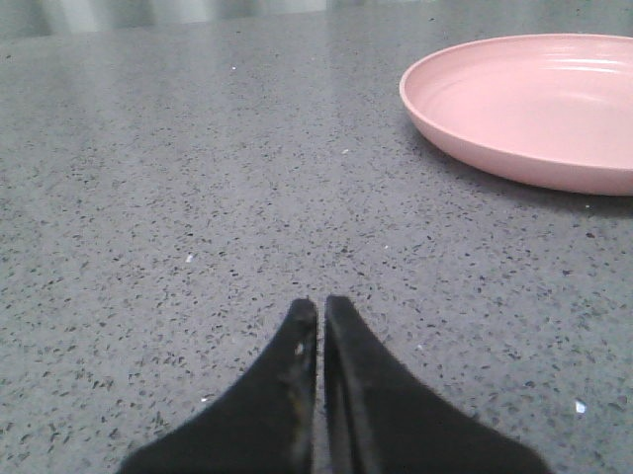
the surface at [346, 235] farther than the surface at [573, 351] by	6.1 cm
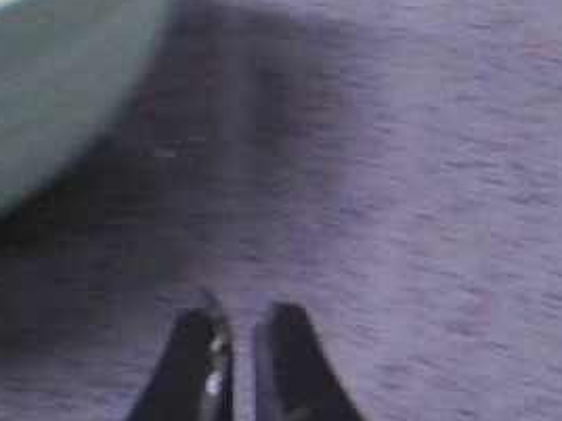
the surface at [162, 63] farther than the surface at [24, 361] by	9.3 cm
